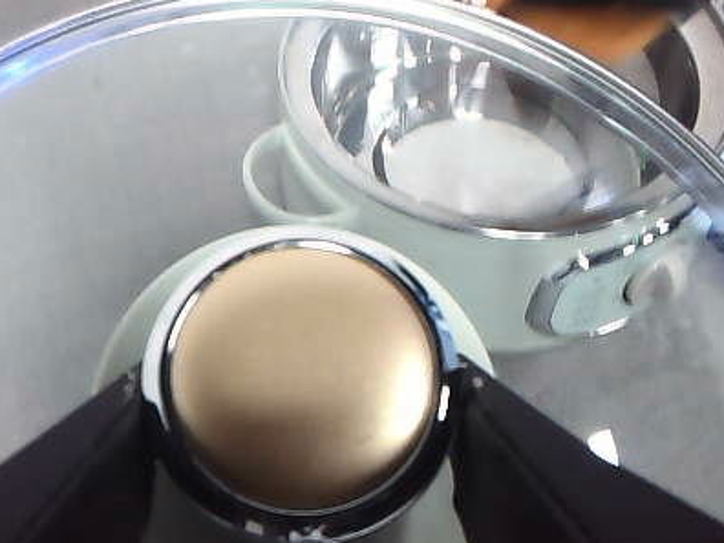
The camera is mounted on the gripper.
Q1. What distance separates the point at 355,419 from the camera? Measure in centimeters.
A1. 10.8cm

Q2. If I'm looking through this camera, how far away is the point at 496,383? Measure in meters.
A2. 0.121m

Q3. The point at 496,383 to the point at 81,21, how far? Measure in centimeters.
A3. 11.7cm

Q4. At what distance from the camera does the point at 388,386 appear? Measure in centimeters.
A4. 11.0cm

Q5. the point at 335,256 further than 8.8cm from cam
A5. Yep

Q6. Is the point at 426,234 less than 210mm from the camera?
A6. Nope

